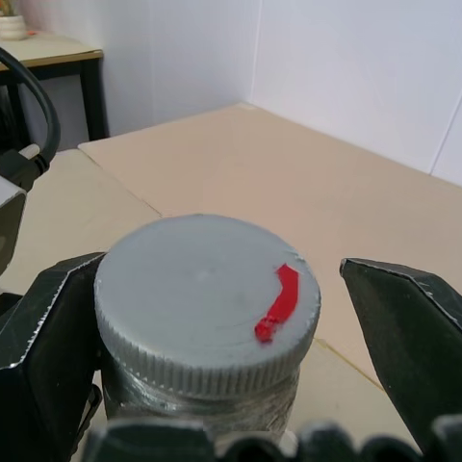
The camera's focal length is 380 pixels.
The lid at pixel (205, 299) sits 0.070 m from the camera.
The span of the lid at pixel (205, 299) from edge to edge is 0.044 m.
